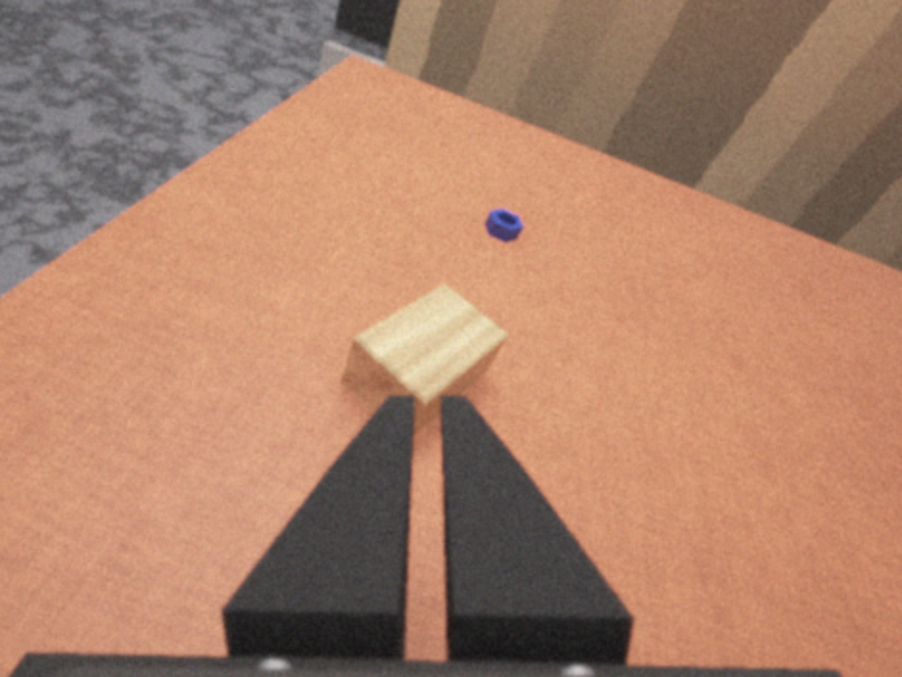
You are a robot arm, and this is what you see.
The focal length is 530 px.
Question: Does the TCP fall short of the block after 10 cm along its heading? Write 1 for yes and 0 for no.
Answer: 0

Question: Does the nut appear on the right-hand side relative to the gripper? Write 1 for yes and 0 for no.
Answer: 1

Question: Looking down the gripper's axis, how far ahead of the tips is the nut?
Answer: 18.4 cm

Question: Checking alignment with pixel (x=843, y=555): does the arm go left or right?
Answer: right

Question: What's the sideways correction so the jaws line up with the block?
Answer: 0.2 cm to the left

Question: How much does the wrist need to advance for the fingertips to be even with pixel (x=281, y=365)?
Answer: 6.0 cm

